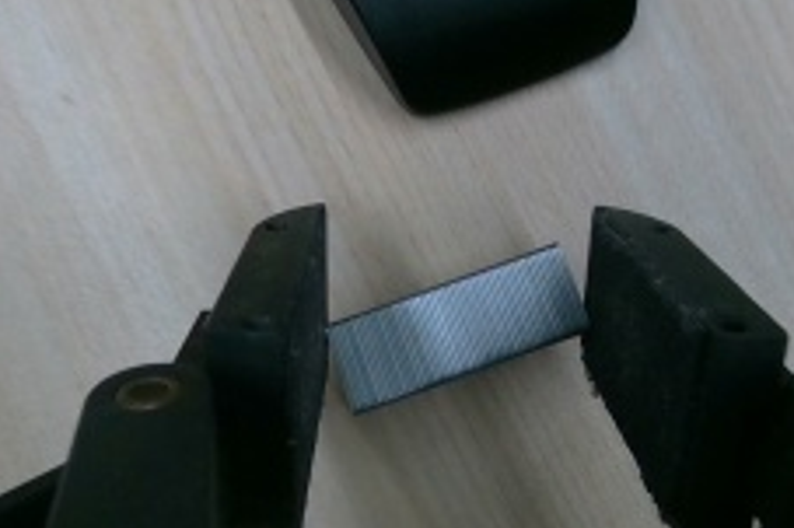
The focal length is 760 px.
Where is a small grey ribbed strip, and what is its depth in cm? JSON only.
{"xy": [480, 319], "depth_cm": 8.6}
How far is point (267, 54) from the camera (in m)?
0.122
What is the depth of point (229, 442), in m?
0.072
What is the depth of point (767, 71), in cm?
12.4
